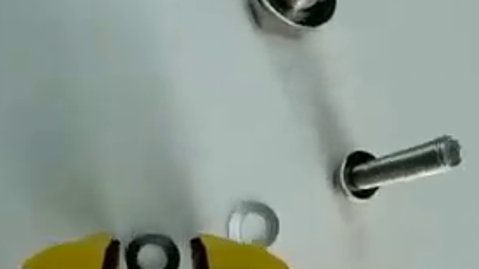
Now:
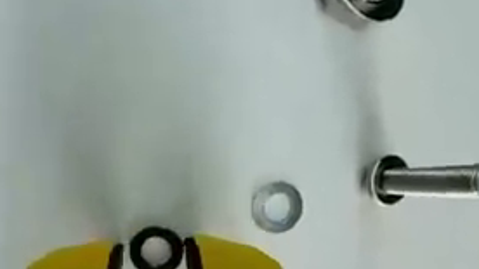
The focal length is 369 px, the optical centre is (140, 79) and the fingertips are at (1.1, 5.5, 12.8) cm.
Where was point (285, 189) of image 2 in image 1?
[258, 208]
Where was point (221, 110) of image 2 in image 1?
[178, 143]
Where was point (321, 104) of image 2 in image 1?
[276, 118]
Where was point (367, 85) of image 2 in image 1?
[317, 89]
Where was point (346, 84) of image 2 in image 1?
[296, 92]
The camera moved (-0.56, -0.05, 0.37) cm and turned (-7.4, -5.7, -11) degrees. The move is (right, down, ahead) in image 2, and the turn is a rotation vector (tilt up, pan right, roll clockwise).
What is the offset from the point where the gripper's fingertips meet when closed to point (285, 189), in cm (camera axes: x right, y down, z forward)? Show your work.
In image 1: (258, 208)
Lens distortion: too large to triangulate
Depth by eye ≈ 12.8 cm
Right of the camera ≈ 5.5 cm
Down from the camera ≈ 4.2 cm
Offset = (right, down, depth) - fingertips = (5.5, 4.2, 12.8) - (1.1, 5.5, 12.8) = (4.4, -1.3, 0.0) cm
Is that point where the fingertips would close? maybe
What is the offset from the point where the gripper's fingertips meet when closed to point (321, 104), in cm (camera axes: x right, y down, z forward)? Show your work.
In image 1: (276, 118)
Lens distortion: too large to triangulate
Depth by eye ≈ 13.5 cm
Right of the camera ≈ 7.3 cm
Down from the camera ≈ 1.0 cm
Offset = (right, down, depth) - fingertips = (7.3, 1.0, 13.5) - (1.1, 5.5, 12.8) = (6.2, -4.5, 0.7) cm
Is that point where the fingertips would close? no
